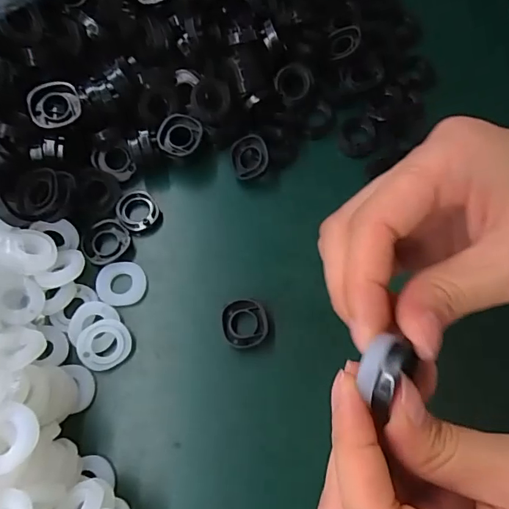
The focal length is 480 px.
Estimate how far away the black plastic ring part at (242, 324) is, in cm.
25.7
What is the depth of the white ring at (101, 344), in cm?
25.0
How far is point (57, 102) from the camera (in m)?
0.251
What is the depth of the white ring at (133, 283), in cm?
26.7
